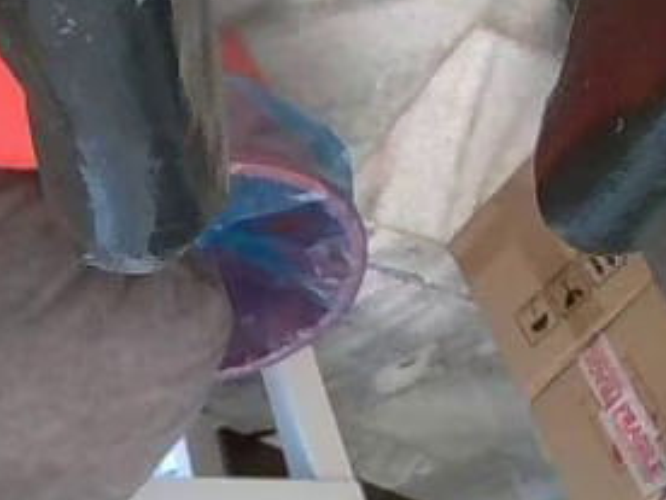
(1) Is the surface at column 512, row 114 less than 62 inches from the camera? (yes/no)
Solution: yes
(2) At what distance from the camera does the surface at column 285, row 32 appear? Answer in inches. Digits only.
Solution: 37
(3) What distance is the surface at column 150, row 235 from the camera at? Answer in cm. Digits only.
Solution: 9
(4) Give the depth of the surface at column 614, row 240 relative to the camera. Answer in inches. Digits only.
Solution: 4
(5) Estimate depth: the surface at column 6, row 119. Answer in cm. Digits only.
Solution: 32
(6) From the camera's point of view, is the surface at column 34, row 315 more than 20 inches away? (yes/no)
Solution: no
